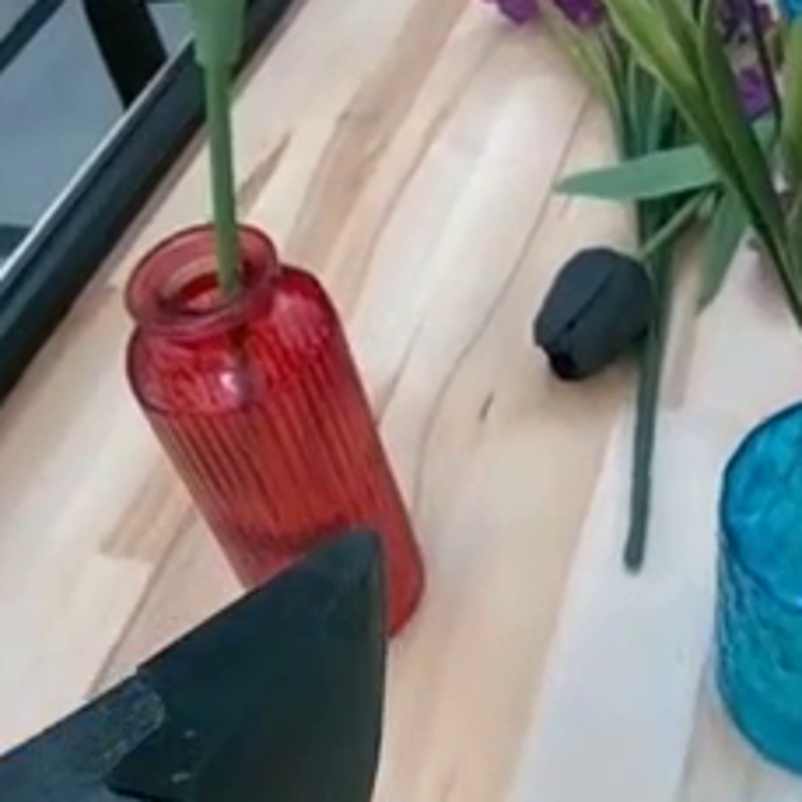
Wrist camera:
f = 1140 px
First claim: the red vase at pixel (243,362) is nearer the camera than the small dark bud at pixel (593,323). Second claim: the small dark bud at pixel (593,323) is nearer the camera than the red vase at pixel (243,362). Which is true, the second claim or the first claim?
the first claim
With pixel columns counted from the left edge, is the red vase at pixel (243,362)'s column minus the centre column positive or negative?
negative
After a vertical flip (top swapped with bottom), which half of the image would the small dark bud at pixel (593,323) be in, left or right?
right
